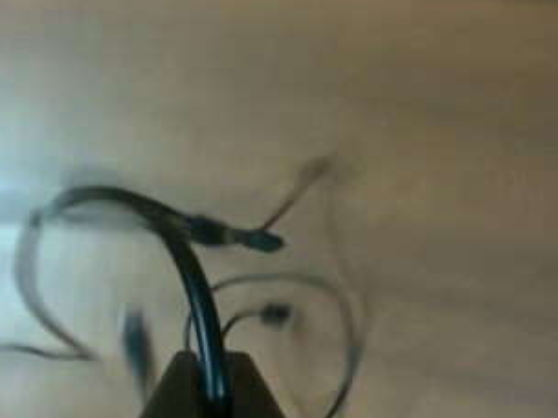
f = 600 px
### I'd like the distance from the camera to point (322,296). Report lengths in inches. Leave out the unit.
15.8

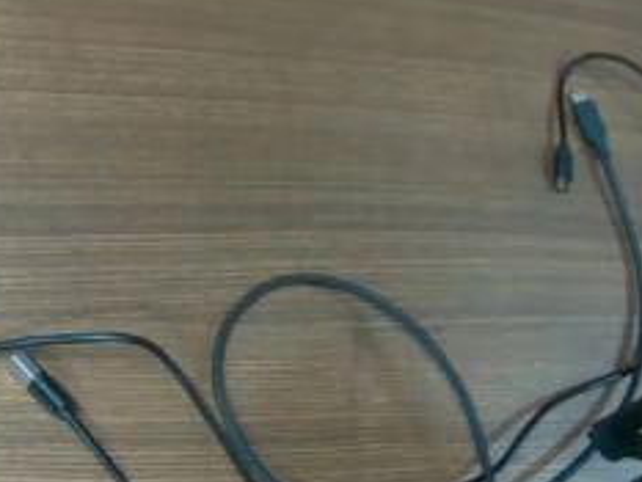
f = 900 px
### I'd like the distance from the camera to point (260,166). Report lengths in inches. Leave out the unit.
16.5

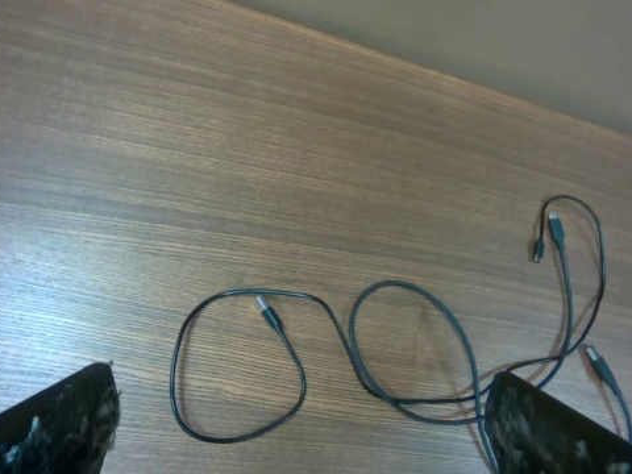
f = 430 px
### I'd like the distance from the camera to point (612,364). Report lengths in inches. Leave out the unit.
17.1

